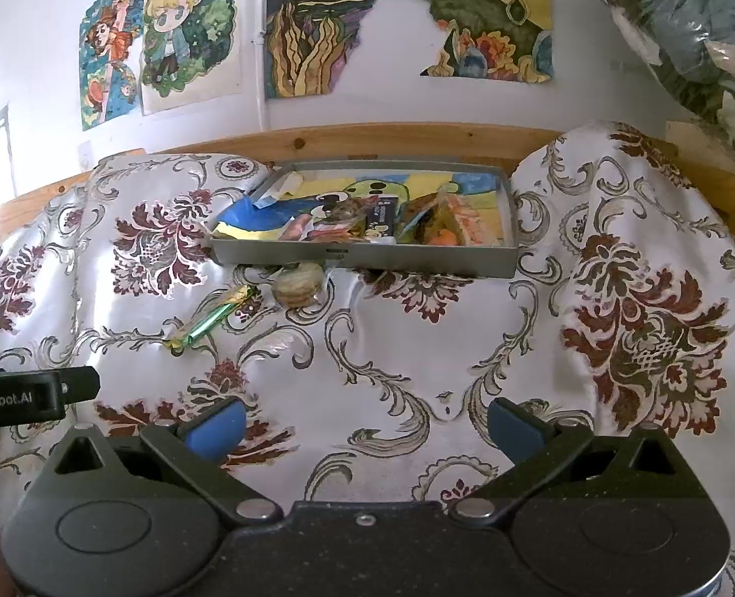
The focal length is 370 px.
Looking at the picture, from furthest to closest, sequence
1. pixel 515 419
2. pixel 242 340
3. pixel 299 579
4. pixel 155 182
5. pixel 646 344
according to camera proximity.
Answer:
pixel 155 182 → pixel 242 340 → pixel 646 344 → pixel 515 419 → pixel 299 579

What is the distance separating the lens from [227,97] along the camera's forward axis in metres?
0.63

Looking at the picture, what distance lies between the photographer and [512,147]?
1.752 ft

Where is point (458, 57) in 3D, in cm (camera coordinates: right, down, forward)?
(15.9, -42.4, 54.2)

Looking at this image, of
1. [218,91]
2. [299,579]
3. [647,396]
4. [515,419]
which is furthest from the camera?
[218,91]

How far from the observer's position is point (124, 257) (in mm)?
400

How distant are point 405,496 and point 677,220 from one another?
0.36 meters

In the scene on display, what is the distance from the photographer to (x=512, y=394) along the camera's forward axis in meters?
0.27

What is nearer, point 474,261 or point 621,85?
point 474,261

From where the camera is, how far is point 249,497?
0.06 meters

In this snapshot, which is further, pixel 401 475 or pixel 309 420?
pixel 309 420

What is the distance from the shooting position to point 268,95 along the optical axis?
24.41 inches

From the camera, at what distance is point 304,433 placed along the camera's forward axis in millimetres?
265

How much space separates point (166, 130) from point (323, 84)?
36.8 cm

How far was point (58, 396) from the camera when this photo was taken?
128 millimetres

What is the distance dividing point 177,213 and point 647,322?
55.3cm

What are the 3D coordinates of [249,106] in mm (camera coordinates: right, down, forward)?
(-228, -375, 634)

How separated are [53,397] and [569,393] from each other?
0.984 ft

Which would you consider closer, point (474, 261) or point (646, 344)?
point (646, 344)

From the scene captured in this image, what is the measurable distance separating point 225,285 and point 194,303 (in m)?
0.04

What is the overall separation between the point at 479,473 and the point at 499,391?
0.08 metres

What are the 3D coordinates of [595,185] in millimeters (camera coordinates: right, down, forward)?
(242, -122, 331)

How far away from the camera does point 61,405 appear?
0.13 m
